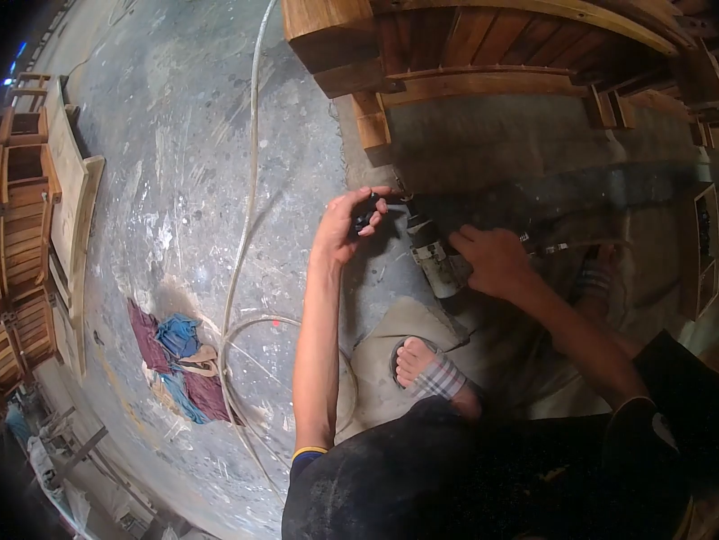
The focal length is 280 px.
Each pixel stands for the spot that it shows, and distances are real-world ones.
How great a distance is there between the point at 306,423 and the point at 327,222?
28.3 cm

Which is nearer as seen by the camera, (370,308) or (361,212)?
(361,212)

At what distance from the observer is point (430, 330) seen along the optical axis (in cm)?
46.6

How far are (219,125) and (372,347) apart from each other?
54.1cm

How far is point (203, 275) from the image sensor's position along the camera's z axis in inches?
21.03

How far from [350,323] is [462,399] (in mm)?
246

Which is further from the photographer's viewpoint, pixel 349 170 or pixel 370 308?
pixel 370 308

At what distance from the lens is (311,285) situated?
1.271 ft

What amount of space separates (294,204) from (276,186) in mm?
49

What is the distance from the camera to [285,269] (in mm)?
503

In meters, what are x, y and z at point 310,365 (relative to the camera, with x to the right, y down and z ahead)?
(-0.070, 0.132, 0.365)

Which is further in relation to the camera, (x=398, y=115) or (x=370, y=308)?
(x=370, y=308)

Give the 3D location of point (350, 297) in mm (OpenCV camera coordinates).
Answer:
(-16, 49, 499)

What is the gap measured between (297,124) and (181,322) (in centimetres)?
51.7

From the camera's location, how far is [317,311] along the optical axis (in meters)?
0.383

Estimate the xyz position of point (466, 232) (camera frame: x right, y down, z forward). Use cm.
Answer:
(14.8, -5.2, 36.0)

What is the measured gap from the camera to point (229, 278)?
0.521m

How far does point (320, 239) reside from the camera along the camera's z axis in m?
0.385

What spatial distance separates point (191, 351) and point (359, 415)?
0.429m

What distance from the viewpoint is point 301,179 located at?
46.2 cm

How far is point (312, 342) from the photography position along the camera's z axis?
14.68 inches
